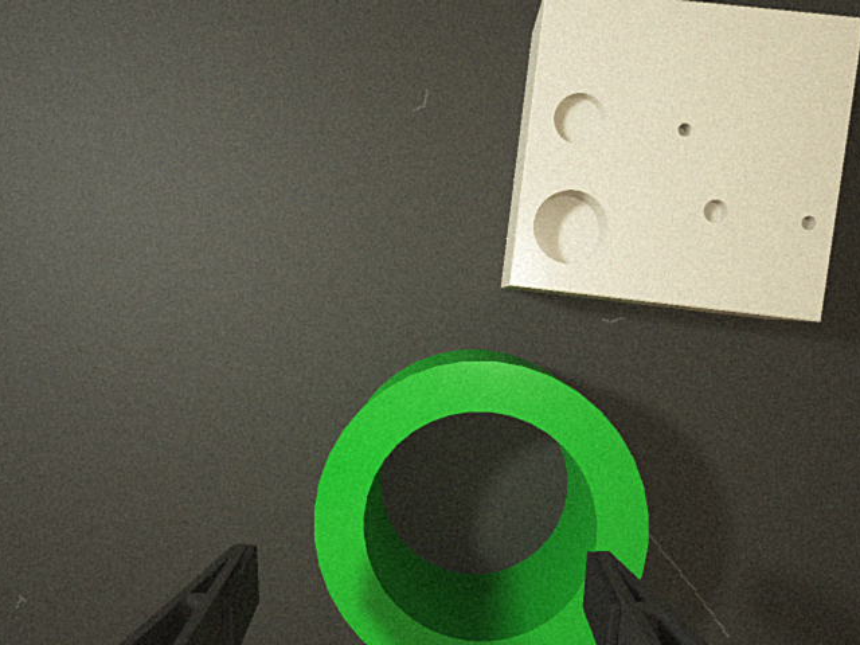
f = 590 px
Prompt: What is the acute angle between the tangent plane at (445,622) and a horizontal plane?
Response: 90 degrees

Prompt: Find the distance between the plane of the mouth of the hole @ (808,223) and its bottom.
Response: 5 millimetres

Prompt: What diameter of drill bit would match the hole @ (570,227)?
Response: 25 millimetres

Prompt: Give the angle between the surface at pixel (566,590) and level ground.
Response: 90 degrees

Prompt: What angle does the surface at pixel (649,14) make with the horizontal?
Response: 0 degrees

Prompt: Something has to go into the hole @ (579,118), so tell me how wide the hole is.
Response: 17 millimetres

